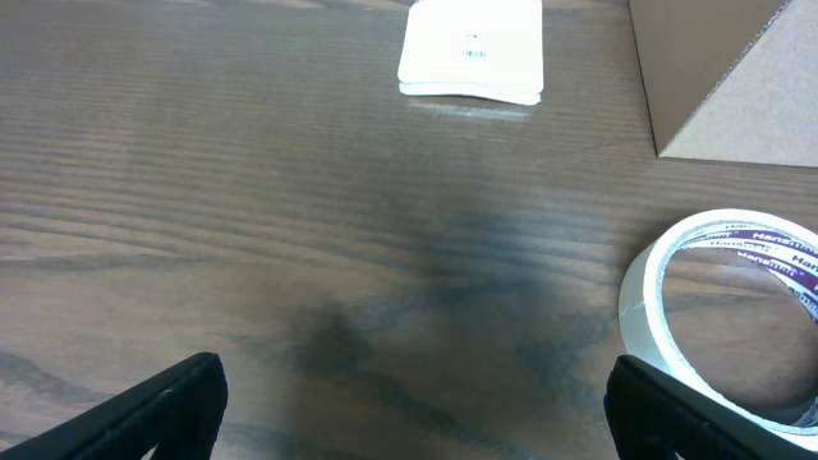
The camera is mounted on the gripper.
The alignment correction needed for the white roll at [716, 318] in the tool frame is 13.2 centimeters to the right and 4.0 centimeters down.
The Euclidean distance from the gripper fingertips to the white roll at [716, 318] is 15.5 centimeters.
